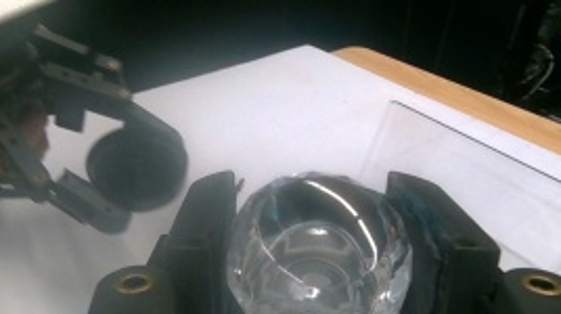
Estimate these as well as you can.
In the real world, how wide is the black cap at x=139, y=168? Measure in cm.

approximately 5.1 cm

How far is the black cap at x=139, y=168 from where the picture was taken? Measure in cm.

approximately 24.0 cm

